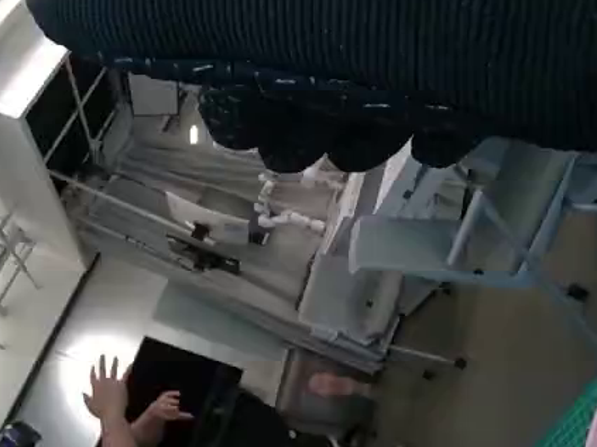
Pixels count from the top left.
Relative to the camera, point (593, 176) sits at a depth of 1.84 metres.
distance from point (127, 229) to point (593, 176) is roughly 3.34 metres
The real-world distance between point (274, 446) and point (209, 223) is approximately 1.47 metres.
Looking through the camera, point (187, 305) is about 4.39 metres away.
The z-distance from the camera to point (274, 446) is 2.66 metres.
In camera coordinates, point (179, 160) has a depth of 4.71 metres.
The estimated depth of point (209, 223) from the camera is 3.59 metres.
